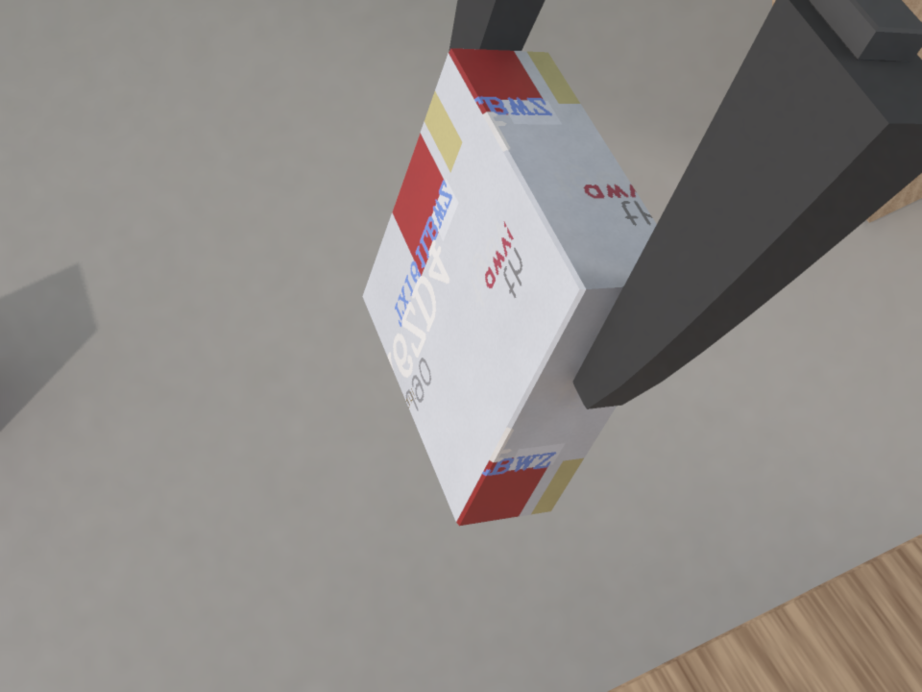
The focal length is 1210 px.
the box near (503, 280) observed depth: 10.4 inches.
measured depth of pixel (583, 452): 11.4 inches.
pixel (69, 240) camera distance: 64.3 inches.
